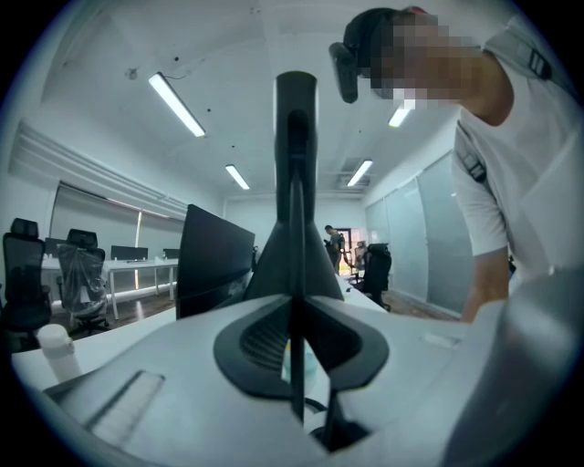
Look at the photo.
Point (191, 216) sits 29 centimeters from the camera.
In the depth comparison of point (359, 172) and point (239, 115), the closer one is point (239, 115).
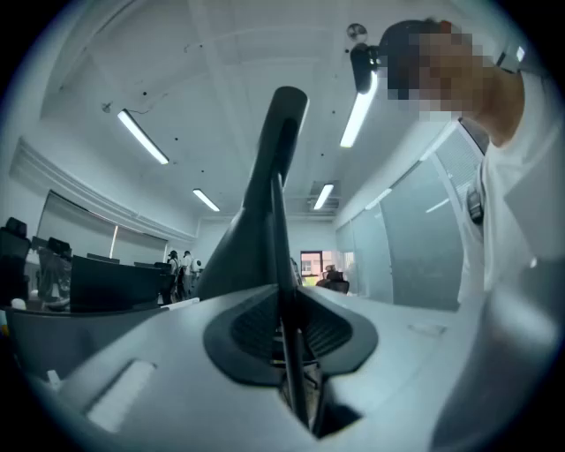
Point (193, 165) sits 278 centimeters from the camera.
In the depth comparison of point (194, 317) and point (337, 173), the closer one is point (194, 317).
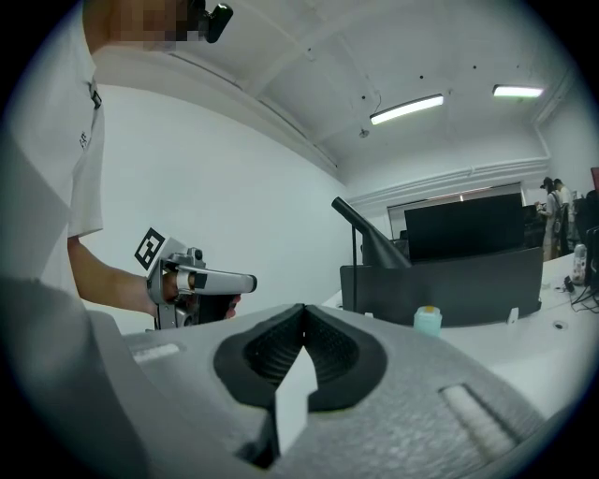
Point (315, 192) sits 236 centimeters from the camera.
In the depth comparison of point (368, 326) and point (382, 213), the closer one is point (368, 326).
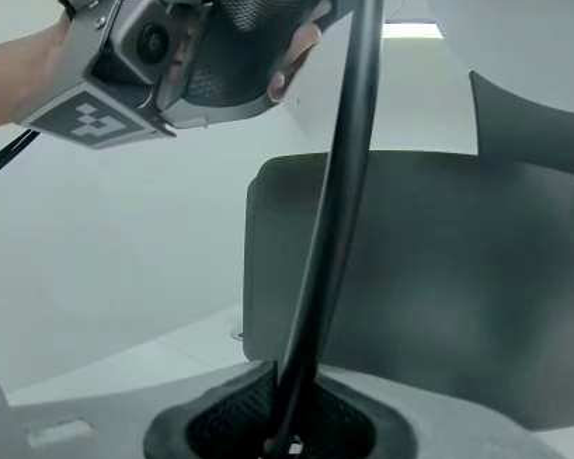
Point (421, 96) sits 105 centimeters from the camera.
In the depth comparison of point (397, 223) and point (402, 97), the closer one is point (397, 223).
